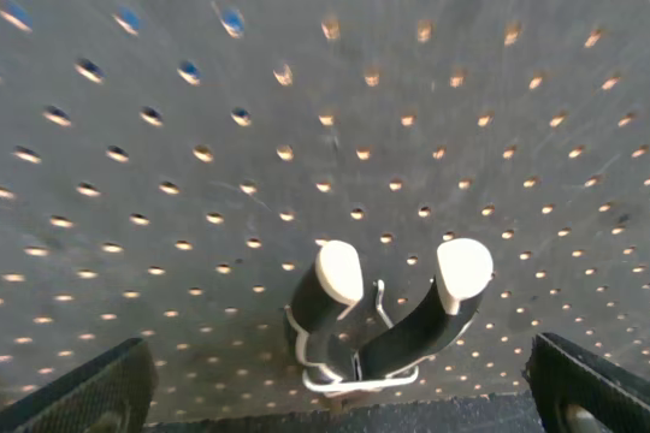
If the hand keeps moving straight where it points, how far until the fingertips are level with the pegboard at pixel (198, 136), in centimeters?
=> Around 4.4 centimeters
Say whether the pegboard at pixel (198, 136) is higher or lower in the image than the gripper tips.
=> Higher
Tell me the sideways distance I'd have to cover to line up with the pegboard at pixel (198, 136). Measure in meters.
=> Left by 0.044 meters
